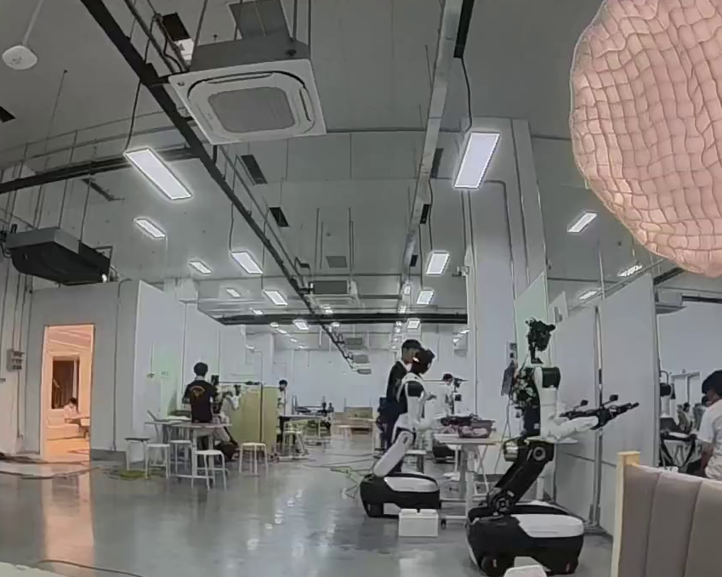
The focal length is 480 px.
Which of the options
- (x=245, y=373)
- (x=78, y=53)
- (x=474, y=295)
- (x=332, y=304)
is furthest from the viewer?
(x=332, y=304)

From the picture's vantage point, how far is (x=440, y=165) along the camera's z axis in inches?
307.36

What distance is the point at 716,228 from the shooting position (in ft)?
3.690

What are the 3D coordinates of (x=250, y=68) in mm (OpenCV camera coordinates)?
(-745, -1599, 3213)

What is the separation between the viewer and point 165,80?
3.579 m

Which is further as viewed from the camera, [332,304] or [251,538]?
[332,304]

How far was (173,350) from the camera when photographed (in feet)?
25.608

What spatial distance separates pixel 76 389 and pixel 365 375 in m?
4.960

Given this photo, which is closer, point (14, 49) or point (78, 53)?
point (14, 49)

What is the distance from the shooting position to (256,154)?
7918 millimetres

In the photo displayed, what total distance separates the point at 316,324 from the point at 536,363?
574.5 cm

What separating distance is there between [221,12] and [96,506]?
545.4 cm

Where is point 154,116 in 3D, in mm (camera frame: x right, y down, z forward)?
(-2895, -2601, 6395)

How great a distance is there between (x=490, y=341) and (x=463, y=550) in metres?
3.729

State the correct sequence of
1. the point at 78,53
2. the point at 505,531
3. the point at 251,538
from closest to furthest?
the point at 505,531
the point at 251,538
the point at 78,53

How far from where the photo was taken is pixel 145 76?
3.545 metres

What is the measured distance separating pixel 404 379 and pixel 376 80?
158.53 inches

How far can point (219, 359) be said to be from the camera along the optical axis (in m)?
7.847

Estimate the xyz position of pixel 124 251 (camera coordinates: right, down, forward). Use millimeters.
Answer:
(-4268, -804, 8164)

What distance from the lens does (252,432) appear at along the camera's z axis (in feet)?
23.642

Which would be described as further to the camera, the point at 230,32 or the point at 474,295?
the point at 474,295

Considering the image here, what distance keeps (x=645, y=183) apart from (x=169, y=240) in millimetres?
8295

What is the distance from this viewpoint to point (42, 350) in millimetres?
7011
